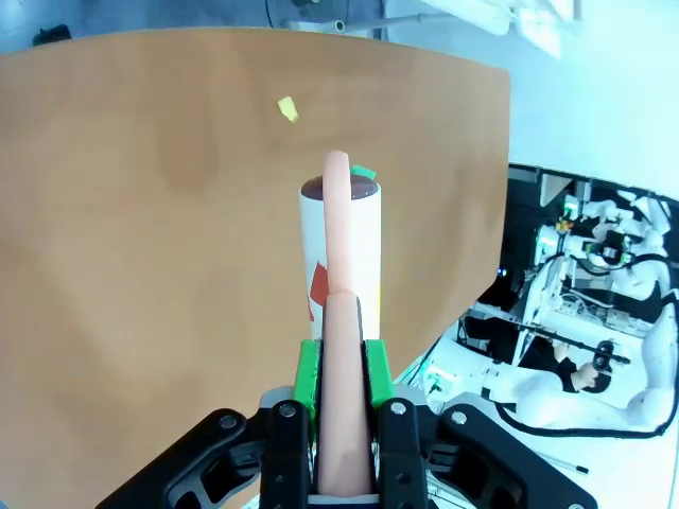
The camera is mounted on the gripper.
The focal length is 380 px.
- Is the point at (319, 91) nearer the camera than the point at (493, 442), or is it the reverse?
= point at (493, 442)
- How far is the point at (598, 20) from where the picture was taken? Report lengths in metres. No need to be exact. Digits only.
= 0.99
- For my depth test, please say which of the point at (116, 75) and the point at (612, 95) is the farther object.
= point at (612, 95)
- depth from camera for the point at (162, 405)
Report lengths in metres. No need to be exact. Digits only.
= 0.35
